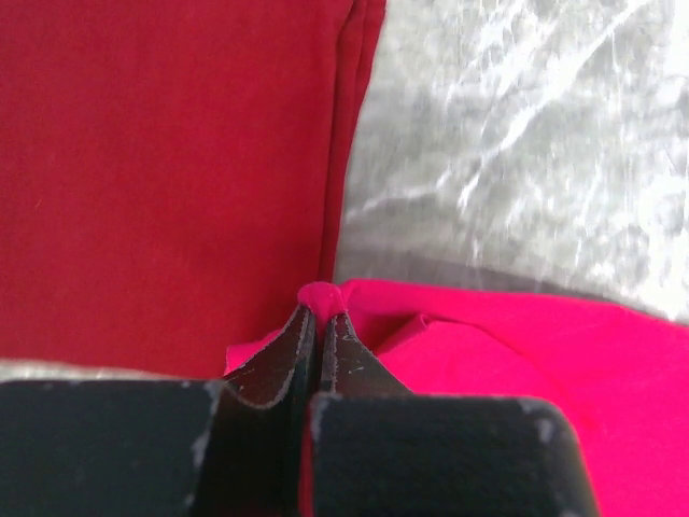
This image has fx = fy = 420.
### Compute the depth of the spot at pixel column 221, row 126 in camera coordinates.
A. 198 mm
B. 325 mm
A

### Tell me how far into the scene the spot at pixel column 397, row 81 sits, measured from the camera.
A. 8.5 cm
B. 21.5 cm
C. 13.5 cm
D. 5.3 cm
B

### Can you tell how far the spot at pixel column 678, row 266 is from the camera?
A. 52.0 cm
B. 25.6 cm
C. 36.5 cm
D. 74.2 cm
B

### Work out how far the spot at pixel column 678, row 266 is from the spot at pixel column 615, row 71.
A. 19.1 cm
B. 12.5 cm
B

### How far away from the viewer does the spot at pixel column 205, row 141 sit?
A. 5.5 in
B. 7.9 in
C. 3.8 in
B

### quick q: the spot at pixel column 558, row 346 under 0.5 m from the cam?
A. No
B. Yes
B

